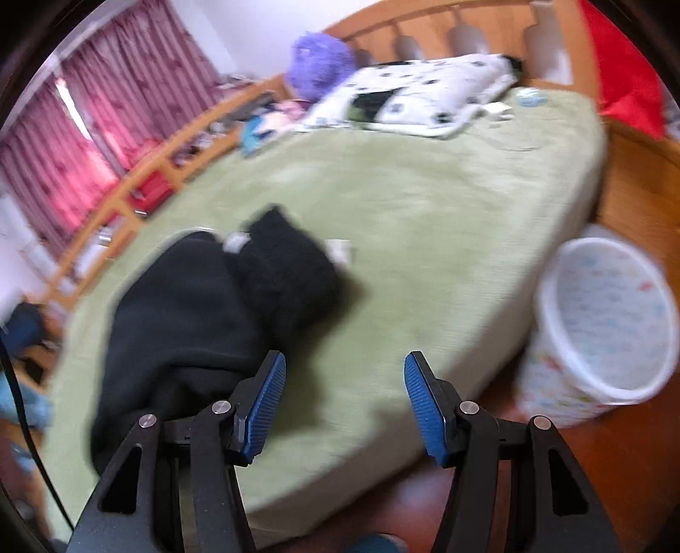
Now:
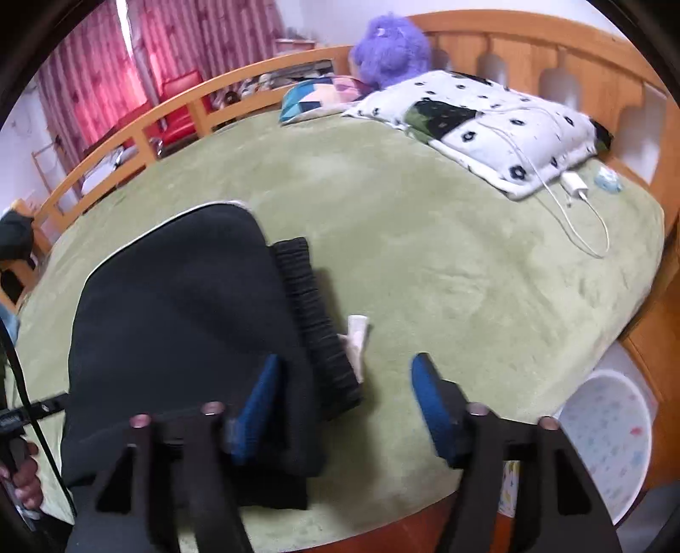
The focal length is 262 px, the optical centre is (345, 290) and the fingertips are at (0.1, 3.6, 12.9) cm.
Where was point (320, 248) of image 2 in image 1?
[300, 219]
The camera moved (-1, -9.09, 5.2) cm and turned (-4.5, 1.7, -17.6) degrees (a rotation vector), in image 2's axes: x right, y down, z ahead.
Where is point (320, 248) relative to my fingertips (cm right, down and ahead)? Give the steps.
Same point in image 1: (300, 219)
Lens distortion: small
Without the rotation = (300, 219) rotated by (4.5, -1.7, 17.6) degrees = (318, 184)
Disparity in y = 184 − 248 = -64 px
Pixels from centre = 184 − 290 = -106 px
Depth = (focal length × move down − pixels from centre × move ahead) / disparity = (262 × (-9.09) − (-106) × 5.2) / (-64) = (-2381.58 − (-551.2)) / (-64) = -1830.38 / (-64) = 28.6 cm
Right of the camera = (x − centre x) × depth / focal length = (320 − 345) × 28.6 / 262 = -2.7 cm
Down from the camera = (y − centre y) × depth / focal length = (248 − 290) × 28.6 / 262 = -4.6 cm
From the fingertips = (right, down, depth) − fingertips = (-2.7, -4.6, 28.6) − (0.1, 3.6, 12.9) = (-2.8, -8.2, 15.7) cm
Would closing now pinch that exact spot? no
